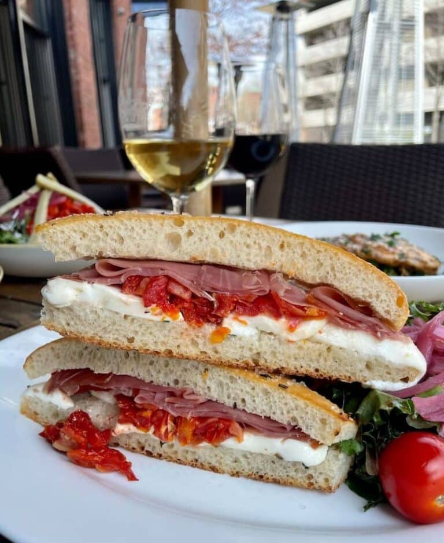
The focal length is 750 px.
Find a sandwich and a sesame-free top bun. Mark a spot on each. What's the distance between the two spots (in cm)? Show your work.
Sandwich: pixel (229, 298), depth: about 25.9 cm
Sesame-free top bun: pixel (224, 252), depth: about 25.4 cm
Gap in the image plane: about 1.6 cm
Depth gap = 25.9 - 25.4 = 0.5 cm
Total distance = sqrt(gap in the image plane^2 + depth gap^2) = sqrt(1.6^2 + 0.5^2) = 1.7 cm
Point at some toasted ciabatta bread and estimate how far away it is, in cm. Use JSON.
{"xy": [229, 349], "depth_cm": 25.8}
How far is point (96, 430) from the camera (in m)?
0.260
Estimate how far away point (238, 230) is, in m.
0.251
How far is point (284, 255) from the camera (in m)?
0.253
